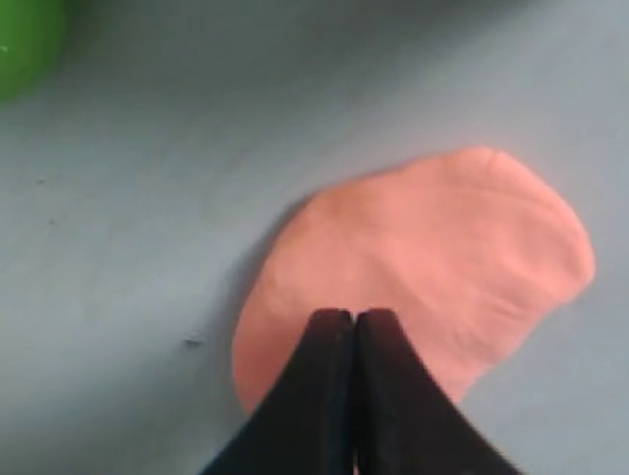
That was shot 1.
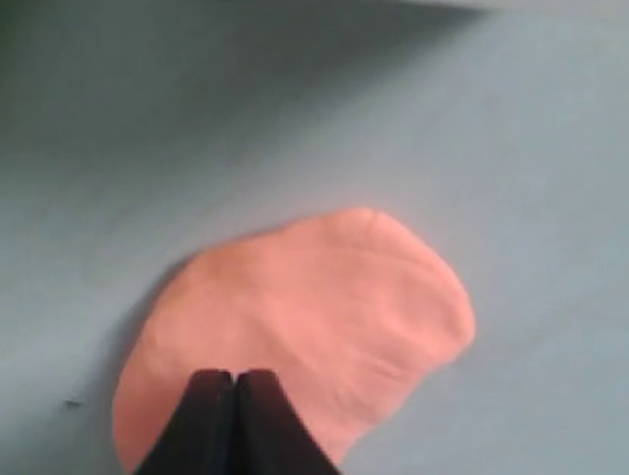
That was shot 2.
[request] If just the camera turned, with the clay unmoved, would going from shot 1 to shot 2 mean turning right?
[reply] yes
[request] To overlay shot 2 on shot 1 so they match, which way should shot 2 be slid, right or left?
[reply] right
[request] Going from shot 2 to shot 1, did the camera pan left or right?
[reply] left
